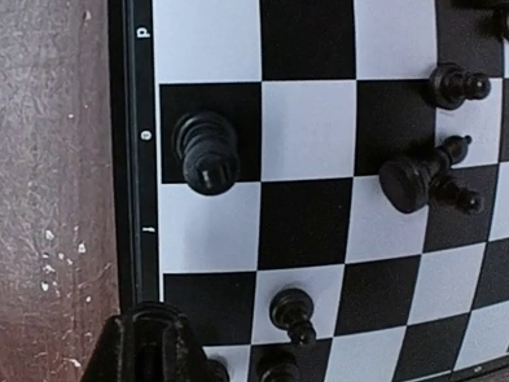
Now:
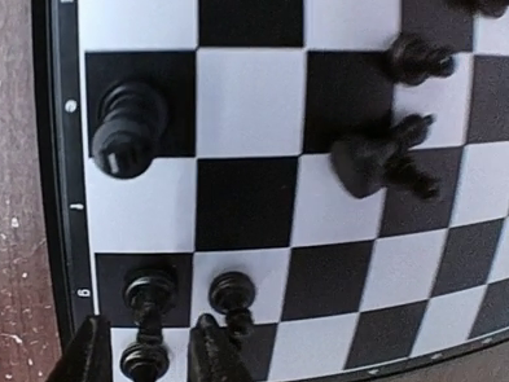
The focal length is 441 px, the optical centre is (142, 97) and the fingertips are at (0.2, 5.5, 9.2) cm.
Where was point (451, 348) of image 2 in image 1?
[492, 361]
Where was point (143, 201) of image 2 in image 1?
[211, 223]
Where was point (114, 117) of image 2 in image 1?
[197, 141]
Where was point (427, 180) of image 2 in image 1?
[468, 194]
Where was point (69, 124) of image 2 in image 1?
[144, 152]
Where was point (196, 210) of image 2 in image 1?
[259, 230]
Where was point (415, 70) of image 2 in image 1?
[453, 95]
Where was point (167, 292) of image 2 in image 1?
[231, 310]
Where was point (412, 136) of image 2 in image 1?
[453, 155]
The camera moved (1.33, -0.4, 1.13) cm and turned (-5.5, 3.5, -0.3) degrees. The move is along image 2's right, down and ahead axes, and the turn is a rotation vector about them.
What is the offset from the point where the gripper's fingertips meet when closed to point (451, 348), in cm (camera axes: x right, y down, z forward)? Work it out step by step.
Match in image 1: (492, 361)
Lens distortion: too large to triangulate
Depth ≈ 14.0 cm
Right of the camera ≈ 13.7 cm
Down from the camera ≈ 11.2 cm
Offset = (right, down, depth) − fingertips = (13.7, 11.2, 14.0) − (0.2, 5.5, 9.2) = (13.5, 5.7, 4.8) cm
Between the fingers? no
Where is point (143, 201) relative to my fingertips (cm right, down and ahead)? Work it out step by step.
Match in image 1: (211, 223)
Lens distortion: small
With the camera's turn undone = (211, 223) rotated by (5.5, -3.5, 0.3) degrees = (182, 178)
Disparity in x = 182 − 143 = 39 px
Pixels from centre = 182 − 142 = 40 px
Depth = (focal length × move right − pixels from centre × move ahead) / disparity = (441 × 1.33 − 40 × 1.13) / 39 = (586.53 − 45.2) / 39 = 541.33 / 39 = 13.9 cm
Right of the camera = (x − centre x) × depth / focal length = (143 − 142) × 13.9 / 441 = 0.0 cm
Down from the camera = (y − centre y) × depth / focal length = (201 − 97) × 13.9 / 441 = 3.3 cm
Offset = (right, down, depth) − fingertips = (0.0, 3.3, 13.9) − (0.2, 5.5, 9.2) = (-0.2, -2.2, 4.7) cm
Between the fingers? no
